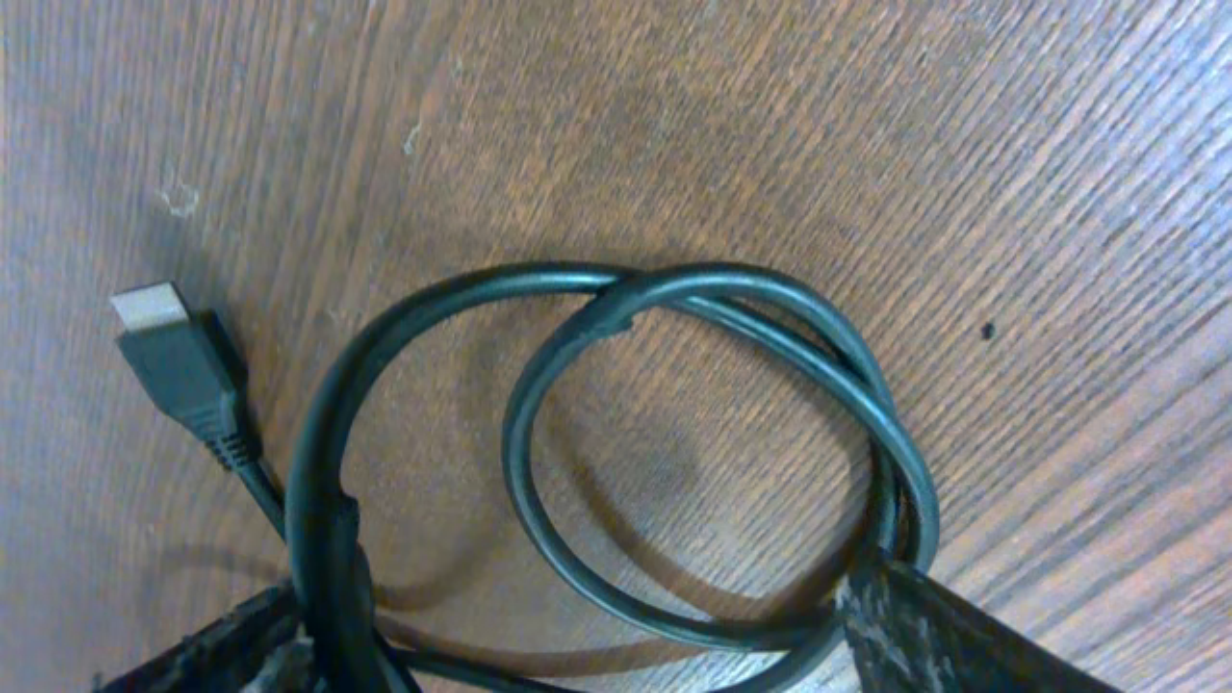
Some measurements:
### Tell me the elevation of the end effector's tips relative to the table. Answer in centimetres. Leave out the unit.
4.4

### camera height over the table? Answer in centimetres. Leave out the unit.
11.8

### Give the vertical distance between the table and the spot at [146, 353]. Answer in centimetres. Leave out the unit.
1.6

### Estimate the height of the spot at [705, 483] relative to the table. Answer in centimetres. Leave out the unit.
0.0

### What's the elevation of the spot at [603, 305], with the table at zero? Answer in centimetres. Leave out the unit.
1.6

